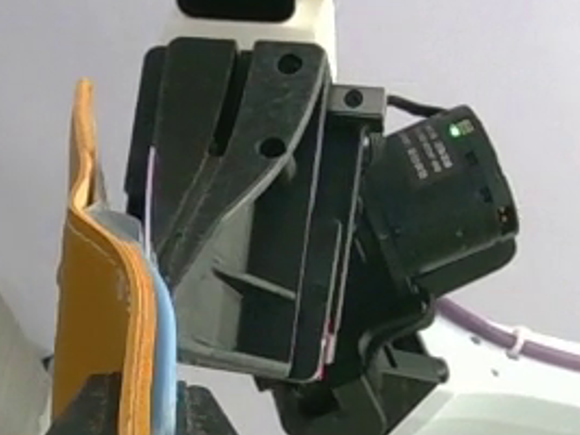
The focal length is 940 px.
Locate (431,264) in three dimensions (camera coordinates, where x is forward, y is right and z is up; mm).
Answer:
(378, 54, -19)

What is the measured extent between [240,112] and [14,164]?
53.2 cm

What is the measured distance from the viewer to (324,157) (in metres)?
0.311

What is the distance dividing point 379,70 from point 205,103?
0.516m

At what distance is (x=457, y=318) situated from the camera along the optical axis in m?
0.471

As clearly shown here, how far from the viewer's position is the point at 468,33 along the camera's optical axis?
2.575 feet

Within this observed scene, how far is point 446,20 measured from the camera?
0.779m

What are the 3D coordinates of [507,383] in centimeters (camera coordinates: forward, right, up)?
(46.7, 10.3, -8.1)

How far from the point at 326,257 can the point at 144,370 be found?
17.2cm

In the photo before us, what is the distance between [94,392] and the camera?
0.419 feet

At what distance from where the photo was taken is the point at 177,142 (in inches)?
10.85

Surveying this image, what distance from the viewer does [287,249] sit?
0.285 metres

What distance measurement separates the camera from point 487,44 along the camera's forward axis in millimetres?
790

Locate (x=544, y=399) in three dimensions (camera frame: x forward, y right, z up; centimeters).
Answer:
(47.7, 12.3, -9.0)

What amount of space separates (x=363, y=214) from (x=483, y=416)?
0.156 metres

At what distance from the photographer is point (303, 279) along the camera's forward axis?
28.7cm
